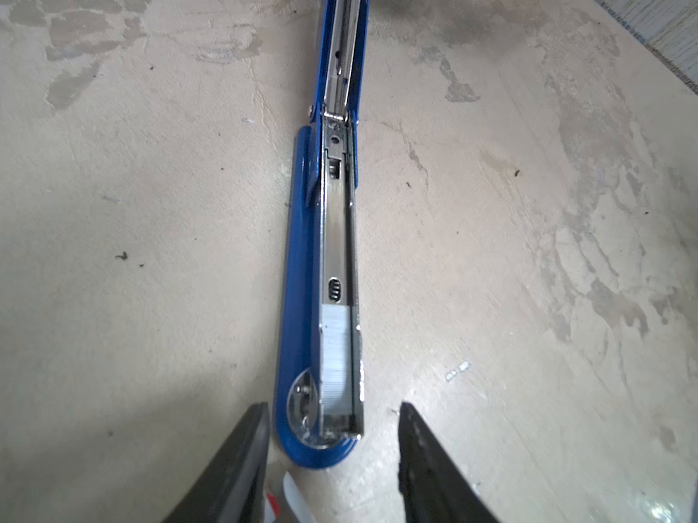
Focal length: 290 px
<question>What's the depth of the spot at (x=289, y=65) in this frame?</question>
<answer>18 cm</answer>
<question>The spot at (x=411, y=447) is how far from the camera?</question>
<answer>8 cm</answer>
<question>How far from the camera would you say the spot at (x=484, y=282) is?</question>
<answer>18 cm</answer>
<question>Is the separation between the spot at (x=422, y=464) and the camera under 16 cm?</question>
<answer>yes</answer>
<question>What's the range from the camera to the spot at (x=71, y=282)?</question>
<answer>11 cm</answer>
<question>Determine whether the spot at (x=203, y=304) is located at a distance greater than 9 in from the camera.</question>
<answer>no</answer>
